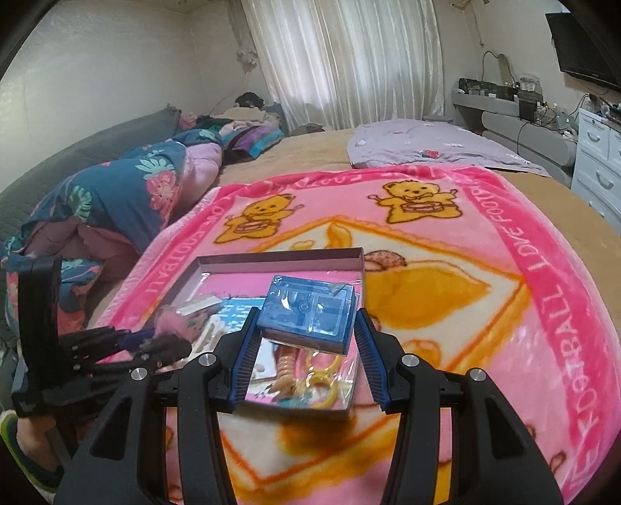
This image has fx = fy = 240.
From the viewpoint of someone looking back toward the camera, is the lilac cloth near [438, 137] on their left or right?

left

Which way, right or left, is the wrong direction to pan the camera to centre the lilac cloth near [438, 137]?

left

